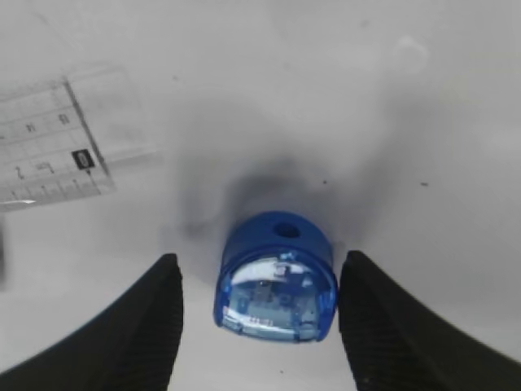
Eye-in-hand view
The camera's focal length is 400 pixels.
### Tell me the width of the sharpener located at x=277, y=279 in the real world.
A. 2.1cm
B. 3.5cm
B. 3.5cm

